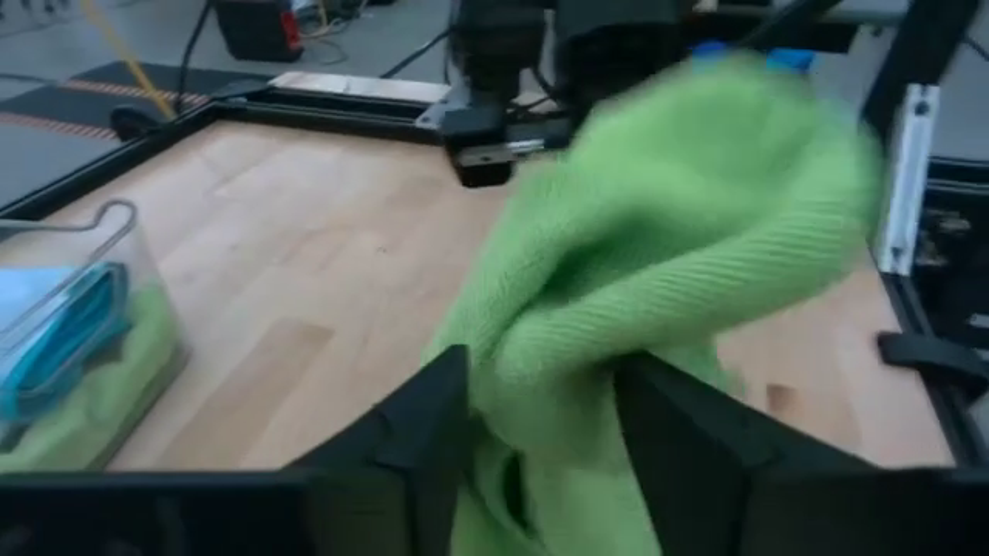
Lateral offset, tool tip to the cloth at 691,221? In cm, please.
Right 2.8 cm.
